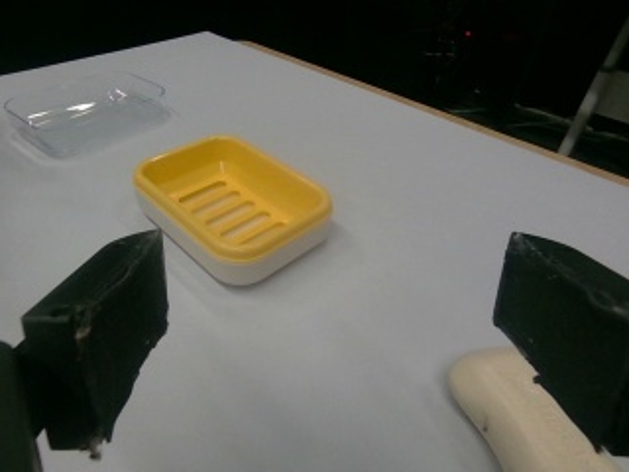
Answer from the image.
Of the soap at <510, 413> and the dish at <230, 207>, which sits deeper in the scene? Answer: The dish
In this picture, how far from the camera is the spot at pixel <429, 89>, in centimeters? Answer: ~208.2 centimeters
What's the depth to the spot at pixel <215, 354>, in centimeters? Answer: ~23.2 centimeters
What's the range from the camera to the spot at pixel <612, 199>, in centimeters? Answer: ~38.8 centimeters
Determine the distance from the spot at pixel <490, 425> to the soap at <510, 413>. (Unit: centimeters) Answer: ~1.1 centimeters
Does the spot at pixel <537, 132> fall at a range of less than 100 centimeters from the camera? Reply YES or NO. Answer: NO
